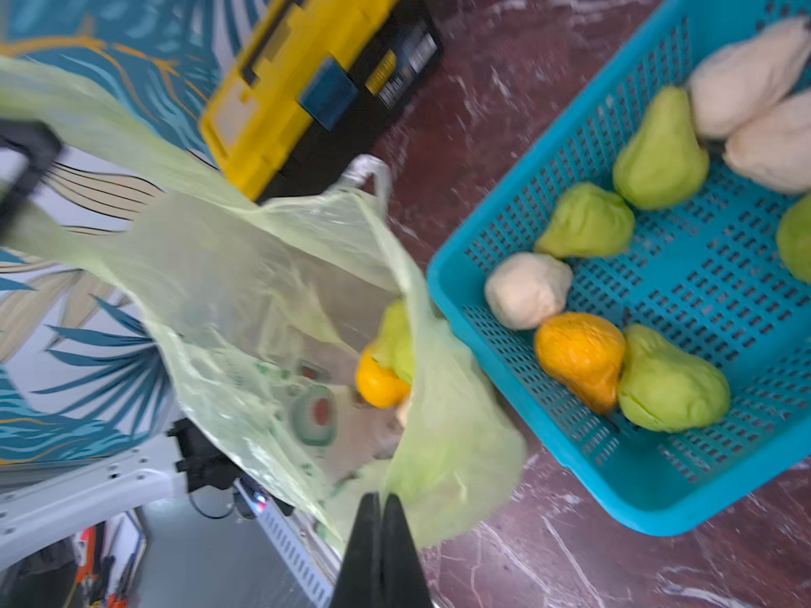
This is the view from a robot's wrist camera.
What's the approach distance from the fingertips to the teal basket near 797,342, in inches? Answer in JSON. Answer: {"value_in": 6.9}
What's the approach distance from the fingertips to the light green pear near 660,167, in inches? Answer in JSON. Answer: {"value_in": 10.4}
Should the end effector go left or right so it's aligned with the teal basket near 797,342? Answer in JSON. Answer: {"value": "right"}
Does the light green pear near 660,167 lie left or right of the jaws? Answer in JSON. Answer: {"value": "right"}
